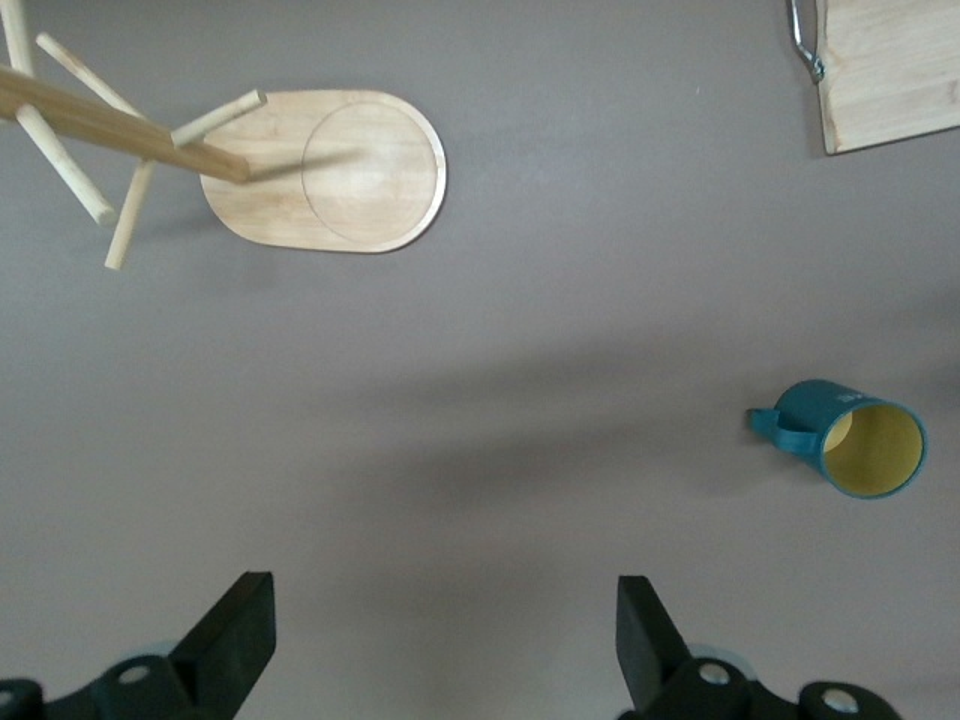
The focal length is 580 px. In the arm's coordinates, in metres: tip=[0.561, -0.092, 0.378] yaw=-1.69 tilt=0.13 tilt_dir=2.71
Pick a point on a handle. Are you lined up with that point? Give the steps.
Handle: pixel (765, 420)
Going straight down, the gripper lands at: (490, 345)
Error right in the image ≈ 0.244 m
Error up in the image ≈ -0.066 m
Image right, in the arm's axes = (cos(yaw), sin(yaw)) = (cos(-1.69), sin(-1.69)) = (-0.119, -0.993)
Image up, in the arm's axes = (-sin(yaw), cos(yaw)) = (0.993, -0.119)
Move = error right × image right + error up × image up = 0.244 × (-0.119, -0.993) + (-0.066) × (0.993, -0.119) = (-0.095, -0.234) m
New position = tip + move = (0.561, -0.092) + (-0.095, -0.234) = (0.466, -0.326) m
Distance to move = √((-0.095)² + (-0.234)²) = 0.253 m
Lined up (within 0.02 m)? 0.253 ≥ 0.02, so no
